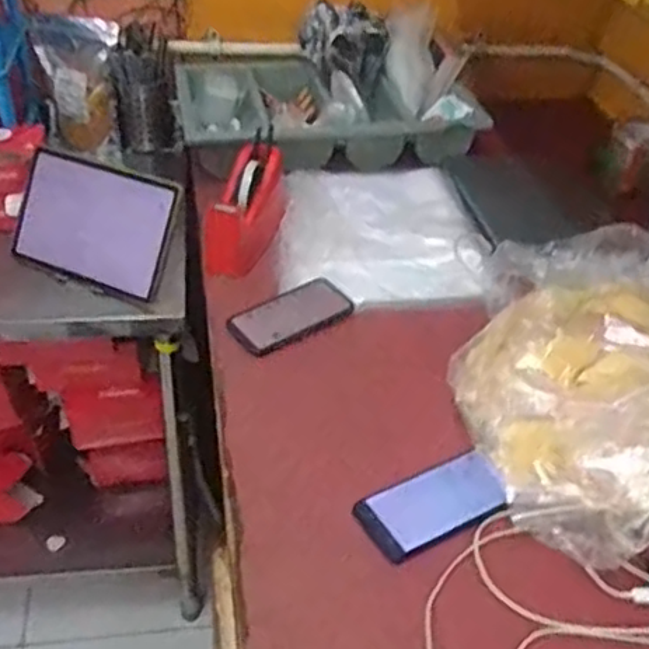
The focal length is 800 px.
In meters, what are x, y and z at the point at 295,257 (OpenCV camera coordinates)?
(-0.041, -0.093, 1.099)

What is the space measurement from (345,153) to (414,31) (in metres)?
0.258

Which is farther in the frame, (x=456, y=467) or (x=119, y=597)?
(x=119, y=597)

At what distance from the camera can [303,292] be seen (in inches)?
41.39

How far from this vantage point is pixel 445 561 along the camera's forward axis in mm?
750

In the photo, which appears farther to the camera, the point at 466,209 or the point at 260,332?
the point at 466,209

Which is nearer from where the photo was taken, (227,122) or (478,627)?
(478,627)

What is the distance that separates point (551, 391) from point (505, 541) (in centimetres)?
16.7

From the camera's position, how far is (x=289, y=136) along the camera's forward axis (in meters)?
1.219

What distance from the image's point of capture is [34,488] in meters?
1.563

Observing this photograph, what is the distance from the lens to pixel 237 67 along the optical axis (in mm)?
1395

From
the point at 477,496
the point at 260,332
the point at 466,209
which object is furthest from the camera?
the point at 466,209

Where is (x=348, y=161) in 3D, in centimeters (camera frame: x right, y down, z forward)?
(3.9, -27.0, 131.8)

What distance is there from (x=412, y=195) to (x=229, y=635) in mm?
775

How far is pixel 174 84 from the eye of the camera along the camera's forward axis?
140.6 centimetres

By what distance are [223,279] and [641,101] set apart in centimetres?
88.7

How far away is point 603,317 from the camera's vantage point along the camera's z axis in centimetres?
86.8

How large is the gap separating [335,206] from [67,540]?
2.954ft

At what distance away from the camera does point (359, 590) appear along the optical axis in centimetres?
72.1

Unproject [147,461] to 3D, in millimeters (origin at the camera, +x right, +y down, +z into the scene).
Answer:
(-353, 275, 1581)

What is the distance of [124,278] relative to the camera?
1.150 m

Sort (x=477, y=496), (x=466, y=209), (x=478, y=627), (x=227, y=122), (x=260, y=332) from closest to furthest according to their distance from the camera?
(x=478, y=627) → (x=477, y=496) → (x=260, y=332) → (x=466, y=209) → (x=227, y=122)

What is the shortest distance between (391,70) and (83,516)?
1.056m
